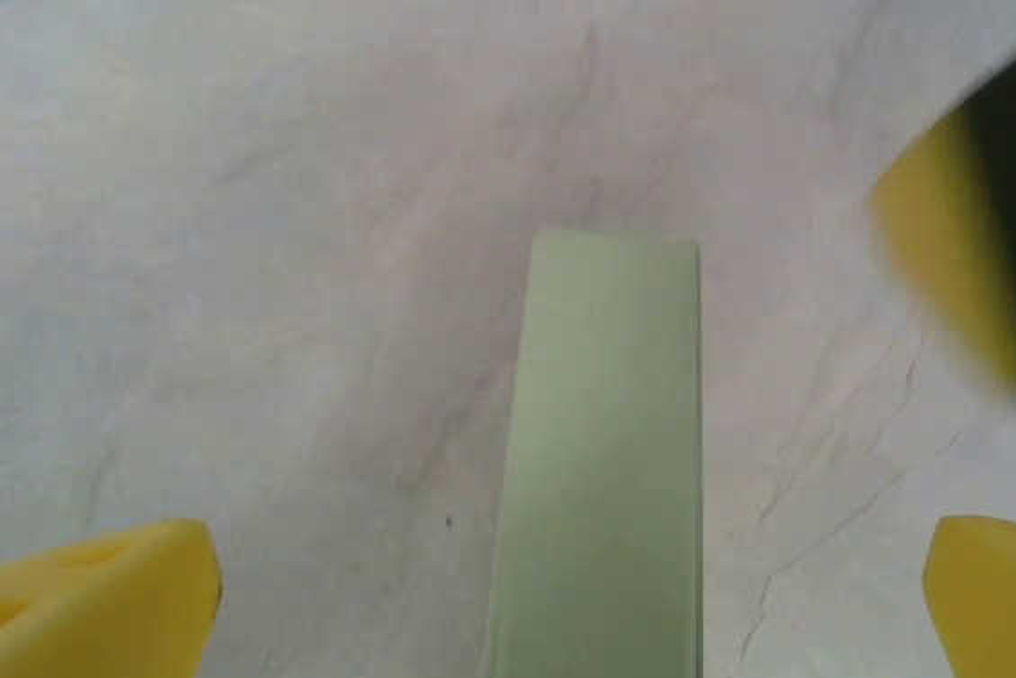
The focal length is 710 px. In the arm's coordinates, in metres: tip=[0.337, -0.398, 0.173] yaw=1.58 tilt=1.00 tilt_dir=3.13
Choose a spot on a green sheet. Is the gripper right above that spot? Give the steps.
Green sheet: pixel (597, 588)
Where the gripper would land: (563, 607)
Gap right in the picture ≈ 0.006 m
Gap up in the picture ≈ 0.004 m
Picture right, in the arm's axes = (cos(yaw), sin(yaw)) = (cos(1.58), sin(1.58)) = (-0.009, 1.000)
Picture up, in the arm's axes = (-sin(yaw), cos(yaw)) = (-1.000, -0.009)
Move = gap right × picture right + gap up × picture up = 0.006 × (-0.009, 1.000) + 0.004 × (-1.000, -0.009) = (-0.004, 0.006) m
Target = tip + move = (0.337, -0.398) + (-0.004, 0.006) = (0.333, -0.392) m
Length of the move = √((-0.004)² + 0.006²) = 0.007 m
Lined up (within 0.02 m)? 0.007 < 0.02, so yes
